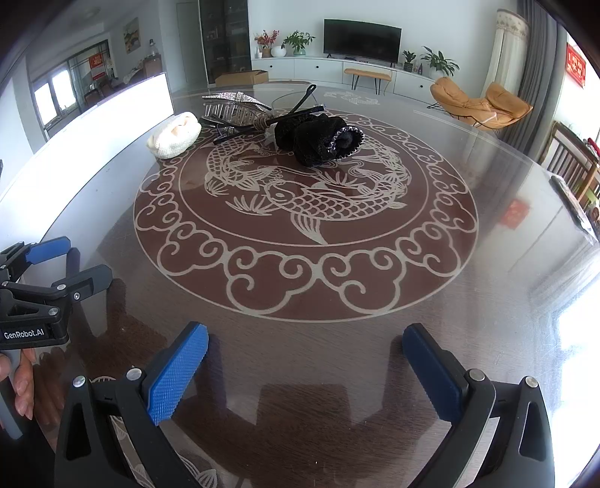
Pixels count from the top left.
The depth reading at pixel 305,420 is 0.09 m.
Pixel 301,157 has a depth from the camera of 0.19 m.
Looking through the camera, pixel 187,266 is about 0.14 m away.
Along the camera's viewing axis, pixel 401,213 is 0.17 m out.
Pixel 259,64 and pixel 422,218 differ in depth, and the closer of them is pixel 422,218.
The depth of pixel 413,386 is 0.10 m.
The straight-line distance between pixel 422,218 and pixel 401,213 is 0.02 m.
